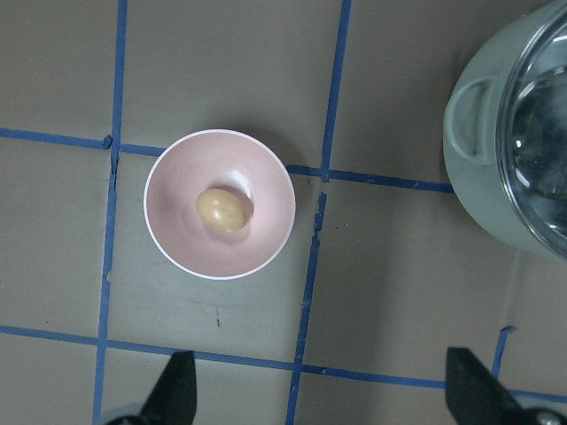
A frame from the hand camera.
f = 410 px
**Which of the two gets the smaller horizontal pixel coordinate, the egg near (219, 208) or the lid near (532, 124)?**
the egg

**In a coordinate system for this image where y increases upward, would the lid near (532, 124) get a lower y value than the egg near (219, 208)?**
no

**For a person standing where the camera is and facing the same way, which hand, right or left, is nearer to the lid near (532, 124)?**
right

**If each object's y is its pixel distance from the top edge of the image, which is farther from zero, the lid near (532, 124) or the egg near (219, 208)?**
the egg

